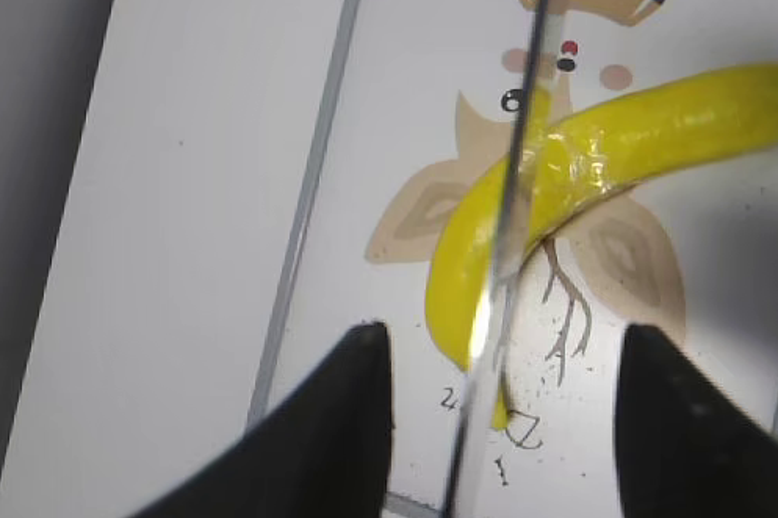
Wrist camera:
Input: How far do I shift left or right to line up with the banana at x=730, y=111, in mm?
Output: Around 80 mm right.
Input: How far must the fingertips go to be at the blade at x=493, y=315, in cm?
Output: Close to 19 cm.
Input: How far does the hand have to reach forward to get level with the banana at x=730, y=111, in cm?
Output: Close to 16 cm.
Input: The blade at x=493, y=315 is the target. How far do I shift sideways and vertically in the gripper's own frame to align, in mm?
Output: You'd move 1 mm left and 85 mm down.
